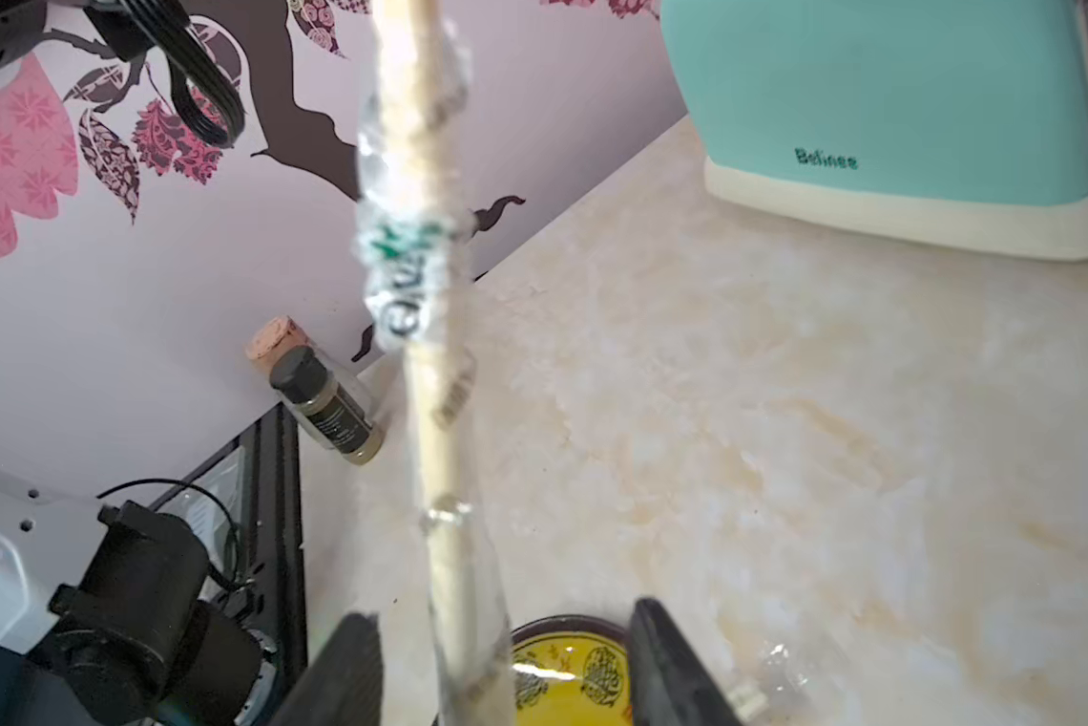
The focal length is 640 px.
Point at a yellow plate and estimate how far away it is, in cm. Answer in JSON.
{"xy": [572, 651], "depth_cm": 32.5}
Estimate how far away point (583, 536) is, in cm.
38.4
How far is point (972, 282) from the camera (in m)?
0.361
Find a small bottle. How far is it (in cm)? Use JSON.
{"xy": [305, 381], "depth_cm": 51.2}
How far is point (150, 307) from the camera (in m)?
0.639
